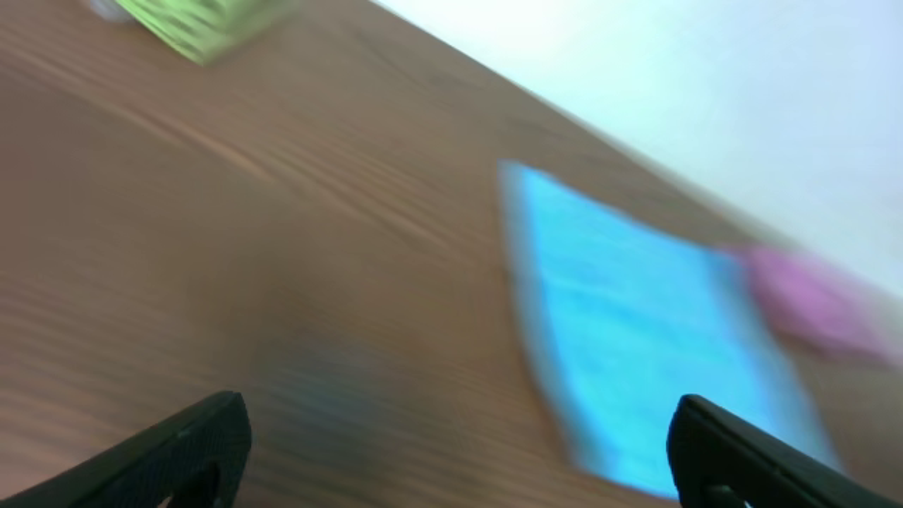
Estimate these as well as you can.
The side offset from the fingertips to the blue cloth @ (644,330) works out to one hundred seventy-eight millimetres right.
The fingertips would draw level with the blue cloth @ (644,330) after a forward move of two hundred eighty-six millimetres.
